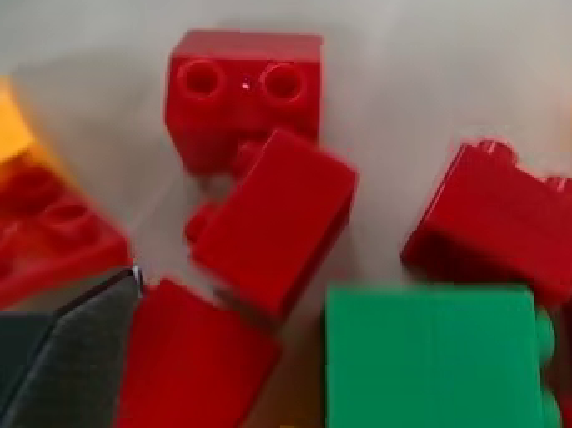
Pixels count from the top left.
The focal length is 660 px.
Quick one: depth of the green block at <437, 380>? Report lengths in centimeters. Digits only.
10.7

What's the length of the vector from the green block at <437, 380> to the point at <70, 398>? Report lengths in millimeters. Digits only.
58

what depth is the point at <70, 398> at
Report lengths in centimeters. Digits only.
7.7

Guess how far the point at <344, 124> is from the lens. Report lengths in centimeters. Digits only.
15.5

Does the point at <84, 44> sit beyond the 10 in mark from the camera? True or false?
False.

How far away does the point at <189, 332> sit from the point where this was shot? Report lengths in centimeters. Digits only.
12.6

